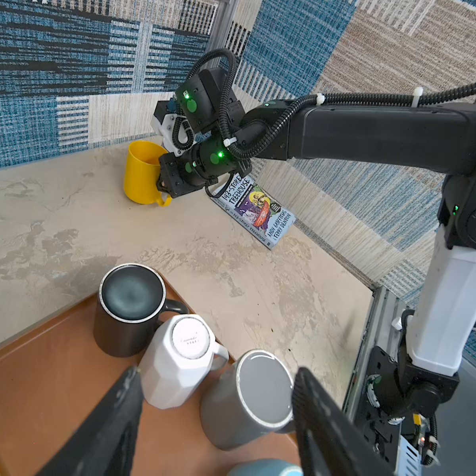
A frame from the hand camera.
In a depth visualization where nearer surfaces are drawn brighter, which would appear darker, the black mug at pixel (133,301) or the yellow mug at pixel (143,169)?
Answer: the yellow mug
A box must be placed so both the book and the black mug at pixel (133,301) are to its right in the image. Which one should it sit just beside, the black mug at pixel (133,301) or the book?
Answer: the black mug
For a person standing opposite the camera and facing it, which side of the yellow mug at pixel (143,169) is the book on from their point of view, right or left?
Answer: left
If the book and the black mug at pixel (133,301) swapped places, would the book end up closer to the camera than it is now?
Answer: yes
